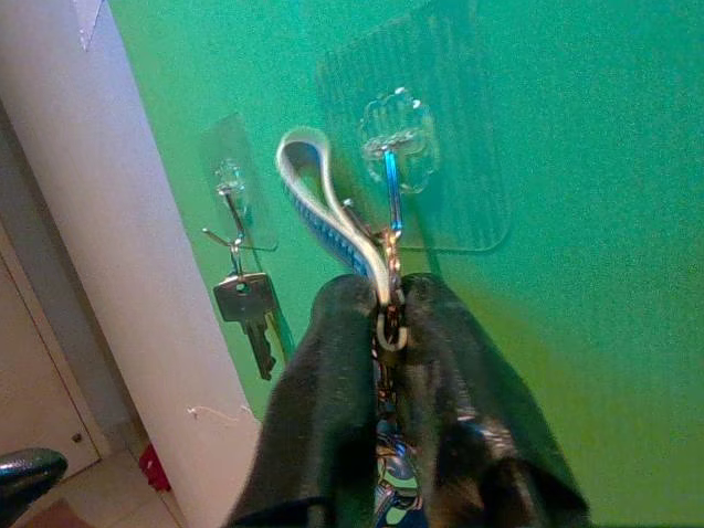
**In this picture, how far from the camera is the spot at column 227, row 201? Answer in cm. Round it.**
The depth is 20 centimetres.

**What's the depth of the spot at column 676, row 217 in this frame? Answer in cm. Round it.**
7 centimetres, roughly.

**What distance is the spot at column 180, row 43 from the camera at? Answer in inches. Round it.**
That's 7 inches.

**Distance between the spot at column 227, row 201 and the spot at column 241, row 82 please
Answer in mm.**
61 millimetres

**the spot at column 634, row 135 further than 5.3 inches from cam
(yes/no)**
No

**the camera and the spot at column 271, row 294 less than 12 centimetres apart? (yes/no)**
No

